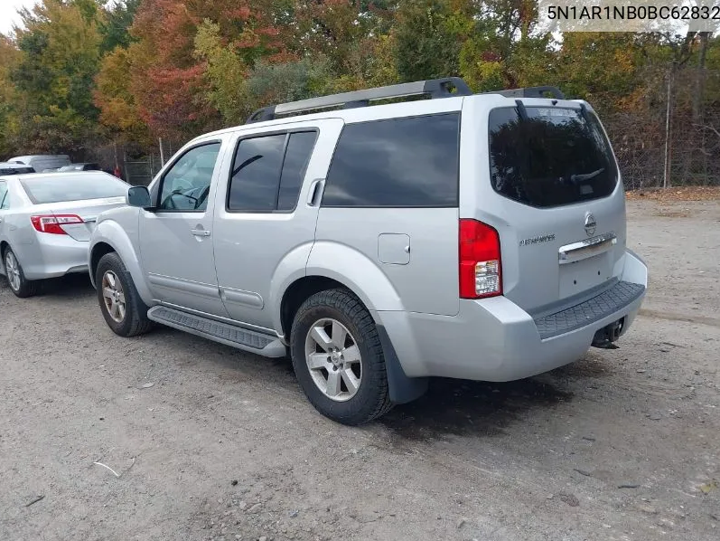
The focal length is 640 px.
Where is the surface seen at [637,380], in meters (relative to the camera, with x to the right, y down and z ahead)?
(2.01, 0.79, 4.59)

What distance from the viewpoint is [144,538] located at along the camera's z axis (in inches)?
121

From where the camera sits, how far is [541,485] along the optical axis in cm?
332

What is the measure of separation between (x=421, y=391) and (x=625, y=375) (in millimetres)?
1789

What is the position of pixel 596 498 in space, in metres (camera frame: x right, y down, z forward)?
(1.18, 1.14, 3.17)

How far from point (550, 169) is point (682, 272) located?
192 inches

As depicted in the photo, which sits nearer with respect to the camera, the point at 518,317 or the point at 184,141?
the point at 518,317

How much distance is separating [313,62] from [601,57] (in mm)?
9682

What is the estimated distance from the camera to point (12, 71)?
1323 inches

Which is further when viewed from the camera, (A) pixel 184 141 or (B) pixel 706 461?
(A) pixel 184 141

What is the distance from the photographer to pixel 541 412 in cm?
416

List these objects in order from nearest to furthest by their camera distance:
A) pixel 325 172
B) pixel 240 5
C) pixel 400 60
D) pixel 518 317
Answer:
pixel 518 317, pixel 325 172, pixel 400 60, pixel 240 5

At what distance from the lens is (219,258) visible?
190 inches

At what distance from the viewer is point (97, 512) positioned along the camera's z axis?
3324 millimetres

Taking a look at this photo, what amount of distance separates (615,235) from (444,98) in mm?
1544

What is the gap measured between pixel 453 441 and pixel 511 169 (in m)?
1.65

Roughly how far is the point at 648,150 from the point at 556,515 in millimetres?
14368

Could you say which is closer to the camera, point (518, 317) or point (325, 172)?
point (518, 317)

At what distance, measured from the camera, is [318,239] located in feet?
13.3

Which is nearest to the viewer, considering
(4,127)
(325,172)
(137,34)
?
(325,172)

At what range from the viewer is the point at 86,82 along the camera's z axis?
111 feet

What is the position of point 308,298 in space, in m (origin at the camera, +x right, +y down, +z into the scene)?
(-0.34, 0.19, 4.18)

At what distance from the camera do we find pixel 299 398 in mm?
4625
